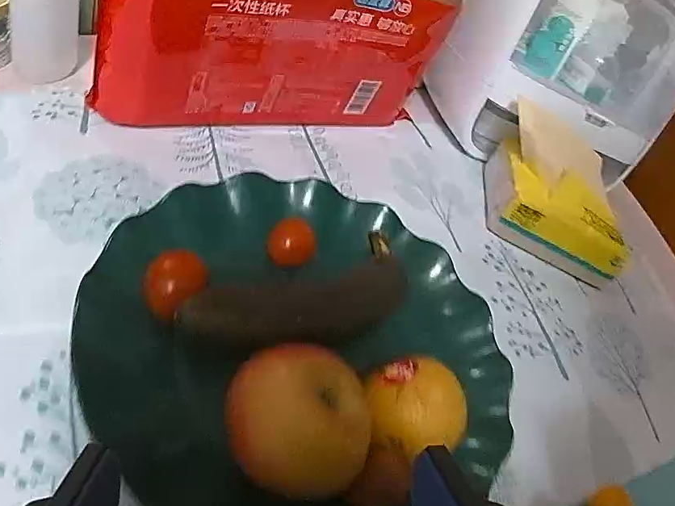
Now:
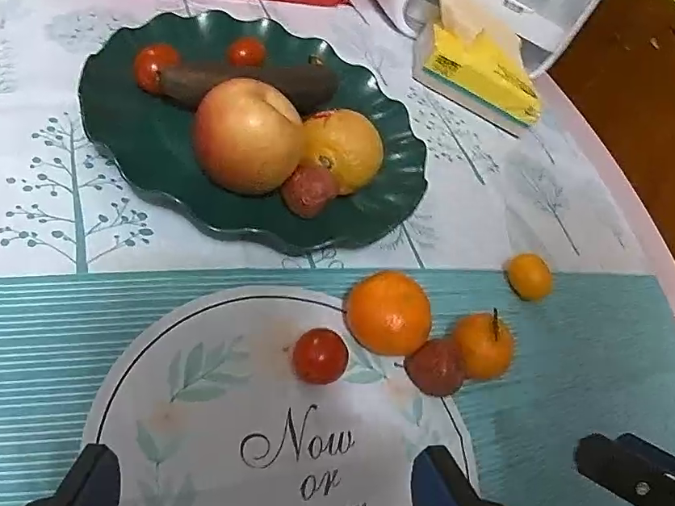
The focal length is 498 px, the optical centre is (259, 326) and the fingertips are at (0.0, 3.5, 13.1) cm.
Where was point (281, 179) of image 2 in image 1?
[341, 487]
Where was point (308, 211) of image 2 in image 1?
out of view
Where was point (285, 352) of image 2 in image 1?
out of view
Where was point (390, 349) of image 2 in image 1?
out of view
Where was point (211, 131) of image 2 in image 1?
[250, 426]
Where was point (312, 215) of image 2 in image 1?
out of view
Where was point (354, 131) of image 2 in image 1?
[434, 403]
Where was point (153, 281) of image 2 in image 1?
out of view
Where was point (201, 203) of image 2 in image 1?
out of view
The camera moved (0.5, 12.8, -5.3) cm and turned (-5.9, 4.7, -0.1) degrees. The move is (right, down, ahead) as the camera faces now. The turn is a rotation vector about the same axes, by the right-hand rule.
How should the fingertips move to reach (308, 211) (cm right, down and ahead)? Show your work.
Same point in image 1: out of view, so can't triangulate
Depth ≈ 27.3 cm
Right of the camera = (x - centre x) * depth / focal length = (308 - 259) * 27.3 / 498 = 2.7 cm
Down from the camera = (y - centre y) * depth / focal length = (211 - 326) * 27.3 / 498 = -6.3 cm
From the fingertips = (right, down, depth) - fingertips = (2.7, -6.3, 27.3) - (0.0, 3.5, 13.1) = (2.7, -9.8, 14.2) cm
If I closed now, would that point be between the fingertips? no
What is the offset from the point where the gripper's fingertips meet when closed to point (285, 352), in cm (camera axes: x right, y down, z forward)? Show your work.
Same point in image 1: out of view, so can't triangulate
Depth ≈ 24.9 cm
Right of the camera = (x - centre x) * depth / focal length = (285 - 259) * 24.9 / 498 = 1.3 cm
Down from the camera = (y - centre y) * depth / focal length = (352 - 326) * 24.9 / 498 = 1.3 cm
From the fingertips = (right, down, depth) - fingertips = (1.3, 1.3, 24.9) - (0.0, 3.5, 13.1) = (1.3, -2.2, 11.8) cm
If I closed now, would that point be between the fingertips? no
